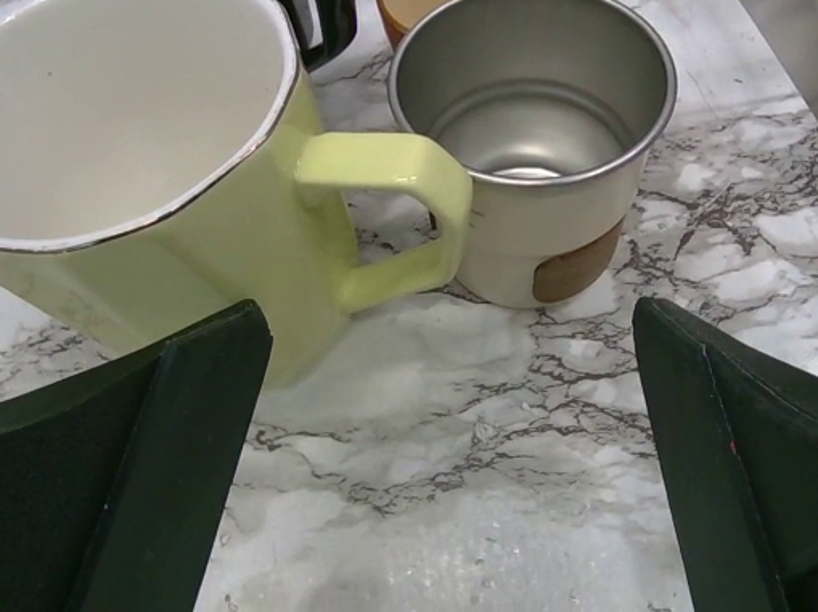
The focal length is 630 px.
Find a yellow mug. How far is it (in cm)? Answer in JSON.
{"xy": [121, 163], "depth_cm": 15.5}
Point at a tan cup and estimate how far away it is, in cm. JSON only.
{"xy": [531, 138], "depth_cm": 23.3}
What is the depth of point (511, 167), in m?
0.239
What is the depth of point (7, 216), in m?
0.127
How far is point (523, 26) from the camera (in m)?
0.200
